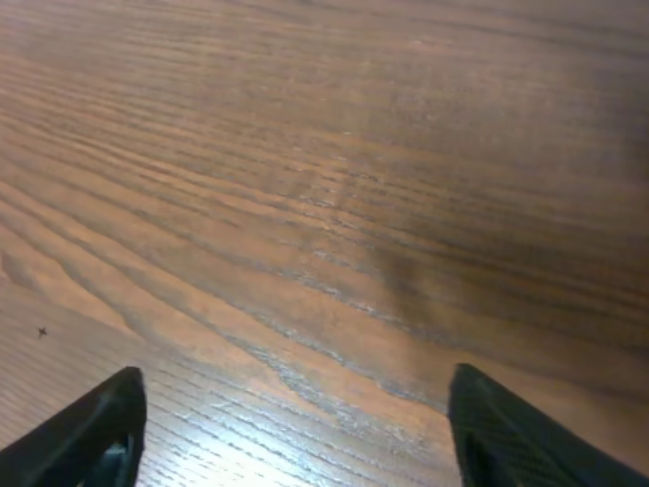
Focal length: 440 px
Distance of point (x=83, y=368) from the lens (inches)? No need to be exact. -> 9
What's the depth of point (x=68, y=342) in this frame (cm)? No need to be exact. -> 22
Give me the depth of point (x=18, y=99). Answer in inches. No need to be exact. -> 11
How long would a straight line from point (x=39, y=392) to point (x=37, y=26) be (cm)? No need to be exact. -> 24
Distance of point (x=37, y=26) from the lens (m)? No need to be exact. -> 0.29
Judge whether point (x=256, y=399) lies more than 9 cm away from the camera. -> Yes.
